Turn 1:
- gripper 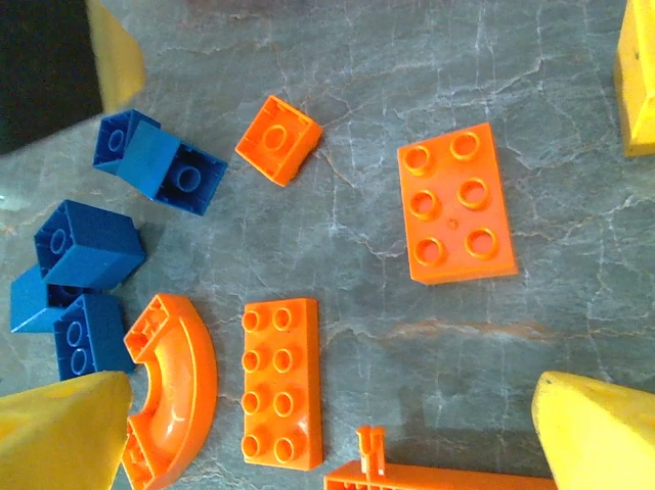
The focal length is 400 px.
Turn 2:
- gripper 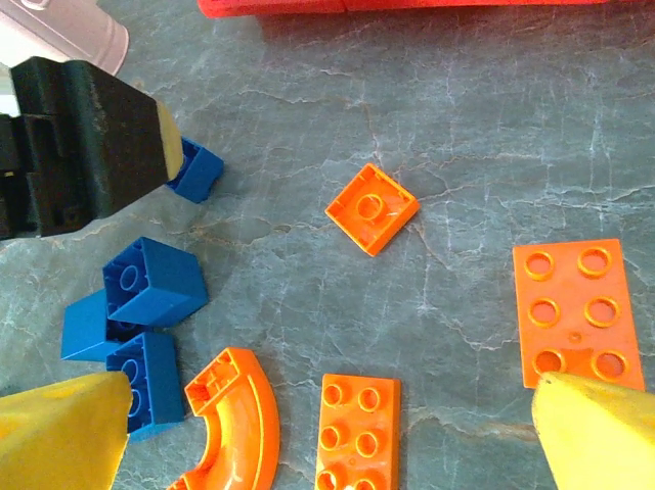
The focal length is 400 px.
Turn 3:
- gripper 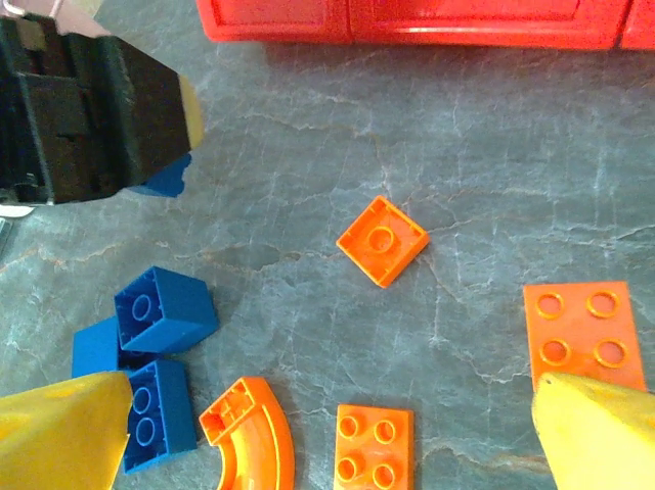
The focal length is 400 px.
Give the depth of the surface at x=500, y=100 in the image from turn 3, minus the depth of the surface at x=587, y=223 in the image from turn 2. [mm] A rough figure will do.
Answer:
44 millimetres
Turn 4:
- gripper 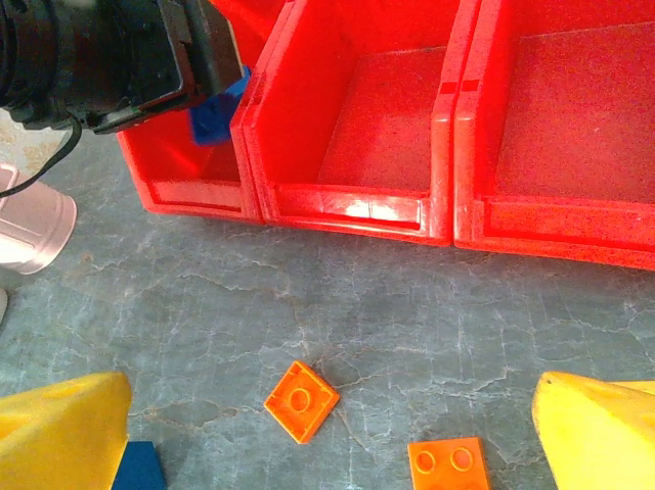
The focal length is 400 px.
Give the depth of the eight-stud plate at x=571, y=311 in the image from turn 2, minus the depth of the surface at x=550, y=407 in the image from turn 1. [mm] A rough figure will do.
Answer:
40 millimetres
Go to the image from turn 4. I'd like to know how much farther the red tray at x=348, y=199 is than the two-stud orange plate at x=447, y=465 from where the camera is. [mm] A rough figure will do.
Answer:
51 millimetres
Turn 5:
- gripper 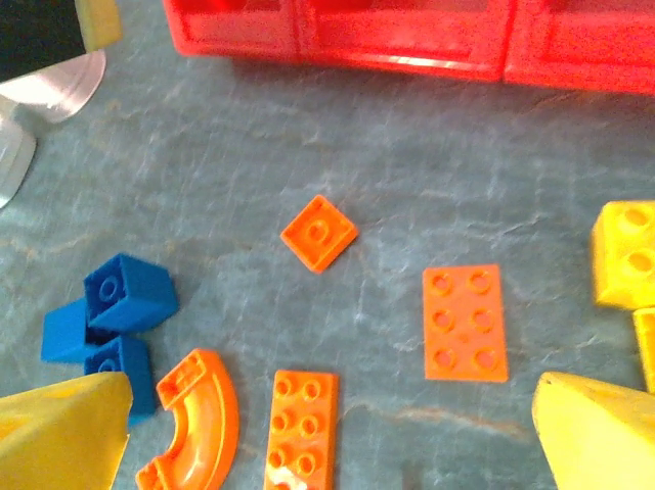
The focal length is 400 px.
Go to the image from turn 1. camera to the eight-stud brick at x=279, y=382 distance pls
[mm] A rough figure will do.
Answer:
157 millimetres
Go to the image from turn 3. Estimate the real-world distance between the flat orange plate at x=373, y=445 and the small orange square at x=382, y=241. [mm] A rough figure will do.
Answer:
88 millimetres
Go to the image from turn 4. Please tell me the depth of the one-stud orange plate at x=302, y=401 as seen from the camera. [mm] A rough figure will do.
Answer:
224 millimetres
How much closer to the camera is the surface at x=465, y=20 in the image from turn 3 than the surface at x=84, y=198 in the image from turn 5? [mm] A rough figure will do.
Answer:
162 millimetres
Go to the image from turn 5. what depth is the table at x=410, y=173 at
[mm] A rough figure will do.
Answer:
223 millimetres
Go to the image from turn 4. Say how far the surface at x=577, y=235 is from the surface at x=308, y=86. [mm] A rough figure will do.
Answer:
185 millimetres
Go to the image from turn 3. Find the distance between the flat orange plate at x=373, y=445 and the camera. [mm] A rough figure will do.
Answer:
162 millimetres
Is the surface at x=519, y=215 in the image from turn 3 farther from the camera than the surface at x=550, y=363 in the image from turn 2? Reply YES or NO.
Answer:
YES
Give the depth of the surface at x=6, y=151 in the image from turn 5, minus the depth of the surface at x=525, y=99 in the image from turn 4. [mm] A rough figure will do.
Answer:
120 millimetres
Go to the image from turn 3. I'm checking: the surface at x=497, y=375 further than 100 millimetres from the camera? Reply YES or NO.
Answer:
YES
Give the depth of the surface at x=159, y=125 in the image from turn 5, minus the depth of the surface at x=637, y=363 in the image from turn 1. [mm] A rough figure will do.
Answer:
218 millimetres
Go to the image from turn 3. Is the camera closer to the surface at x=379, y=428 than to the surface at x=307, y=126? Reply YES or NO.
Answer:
YES
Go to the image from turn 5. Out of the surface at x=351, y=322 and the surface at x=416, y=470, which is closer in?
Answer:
The surface at x=416, y=470
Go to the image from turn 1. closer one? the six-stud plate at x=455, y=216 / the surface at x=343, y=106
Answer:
The six-stud plate at x=455, y=216
